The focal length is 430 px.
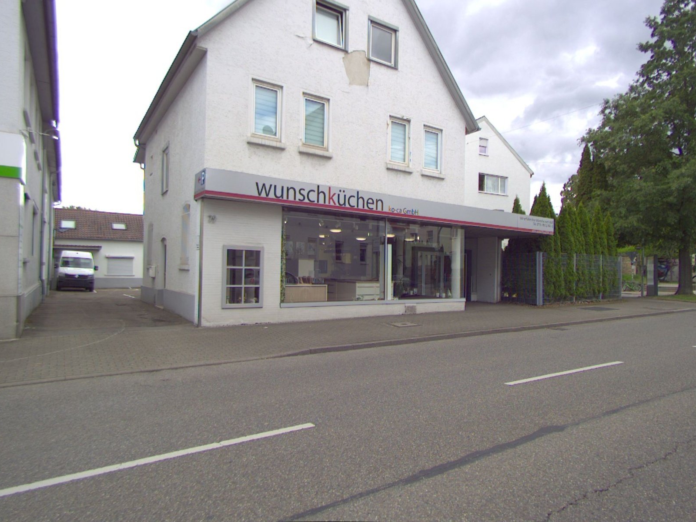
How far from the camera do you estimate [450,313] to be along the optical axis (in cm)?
1326

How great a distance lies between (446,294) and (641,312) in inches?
282

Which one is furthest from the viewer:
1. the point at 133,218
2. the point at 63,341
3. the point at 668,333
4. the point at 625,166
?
the point at 133,218

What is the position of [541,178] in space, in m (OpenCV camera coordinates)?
(8.13, -3.33, 18.34)

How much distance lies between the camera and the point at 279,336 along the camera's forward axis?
8.98 meters

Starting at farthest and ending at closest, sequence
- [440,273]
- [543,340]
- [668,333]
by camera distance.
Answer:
1. [440,273]
2. [668,333]
3. [543,340]

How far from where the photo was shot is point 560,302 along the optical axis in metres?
17.6

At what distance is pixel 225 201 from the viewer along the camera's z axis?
10.4 m

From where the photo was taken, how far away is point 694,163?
21.1m

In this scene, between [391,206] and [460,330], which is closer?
[460,330]

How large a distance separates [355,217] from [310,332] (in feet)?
18.4

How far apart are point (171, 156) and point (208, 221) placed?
13.5ft

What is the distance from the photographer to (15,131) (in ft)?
26.9

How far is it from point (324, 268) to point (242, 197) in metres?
11.8

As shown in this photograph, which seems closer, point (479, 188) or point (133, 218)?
point (133, 218)

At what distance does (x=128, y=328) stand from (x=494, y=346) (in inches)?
301

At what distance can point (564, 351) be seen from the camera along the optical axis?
26.5 ft

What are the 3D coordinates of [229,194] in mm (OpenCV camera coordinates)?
(-2775, -1495, 9900)

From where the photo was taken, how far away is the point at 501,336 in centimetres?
1017

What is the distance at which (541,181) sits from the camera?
18385 mm

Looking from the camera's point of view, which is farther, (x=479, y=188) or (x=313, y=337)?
(x=479, y=188)

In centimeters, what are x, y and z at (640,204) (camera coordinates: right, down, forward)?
(1698, -315, 2552)

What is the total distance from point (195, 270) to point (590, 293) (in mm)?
18088
